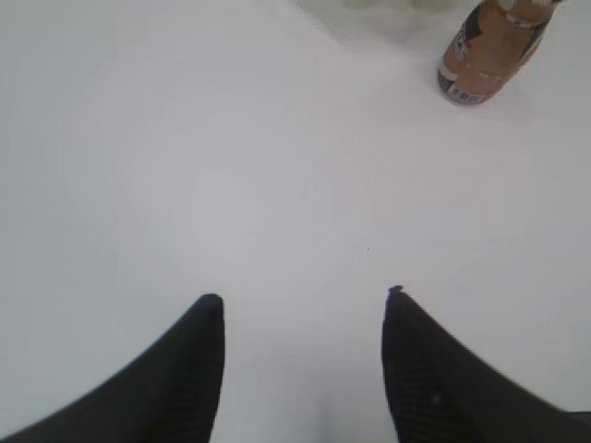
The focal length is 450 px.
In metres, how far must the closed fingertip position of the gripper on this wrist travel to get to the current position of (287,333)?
0.253

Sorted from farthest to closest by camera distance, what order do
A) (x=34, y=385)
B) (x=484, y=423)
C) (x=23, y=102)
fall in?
(x=23, y=102) > (x=34, y=385) > (x=484, y=423)

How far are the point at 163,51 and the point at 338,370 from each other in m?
0.315

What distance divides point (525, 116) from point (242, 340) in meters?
0.314

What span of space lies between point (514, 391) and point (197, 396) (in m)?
0.060

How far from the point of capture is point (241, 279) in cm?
37.1

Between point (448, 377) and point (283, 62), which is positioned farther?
point (283, 62)

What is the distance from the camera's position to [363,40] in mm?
421

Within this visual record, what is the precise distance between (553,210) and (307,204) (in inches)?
8.27

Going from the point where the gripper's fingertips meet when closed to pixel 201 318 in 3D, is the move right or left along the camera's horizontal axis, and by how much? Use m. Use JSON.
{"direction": "left", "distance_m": 0.023}

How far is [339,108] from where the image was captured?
0.406 m

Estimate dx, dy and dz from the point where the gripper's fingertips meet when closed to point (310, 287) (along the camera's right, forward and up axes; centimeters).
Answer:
(1.0, 25.1, -3.5)

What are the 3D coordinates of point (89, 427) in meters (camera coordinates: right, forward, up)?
(-0.029, 0.064, -0.031)

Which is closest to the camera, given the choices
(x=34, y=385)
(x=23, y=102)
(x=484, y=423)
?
(x=484, y=423)

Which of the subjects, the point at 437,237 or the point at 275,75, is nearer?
the point at 437,237

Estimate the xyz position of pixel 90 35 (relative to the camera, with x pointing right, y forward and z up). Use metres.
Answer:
(-0.187, 0.417, 0.156)

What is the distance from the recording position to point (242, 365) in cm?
35.7

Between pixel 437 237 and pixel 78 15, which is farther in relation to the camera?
pixel 78 15

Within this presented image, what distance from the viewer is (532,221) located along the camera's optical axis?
38.9 cm

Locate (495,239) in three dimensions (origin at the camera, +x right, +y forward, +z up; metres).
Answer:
(0.168, 0.385, -0.028)

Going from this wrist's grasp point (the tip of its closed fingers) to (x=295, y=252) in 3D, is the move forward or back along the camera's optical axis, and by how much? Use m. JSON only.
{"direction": "forward", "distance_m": 0.257}

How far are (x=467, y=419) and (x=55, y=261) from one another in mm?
376

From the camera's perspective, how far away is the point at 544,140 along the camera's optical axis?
1.330 feet

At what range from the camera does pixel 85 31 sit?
1.370 ft

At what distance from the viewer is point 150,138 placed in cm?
39.6

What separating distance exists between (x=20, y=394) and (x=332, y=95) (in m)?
0.349

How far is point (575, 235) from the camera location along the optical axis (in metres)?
0.388
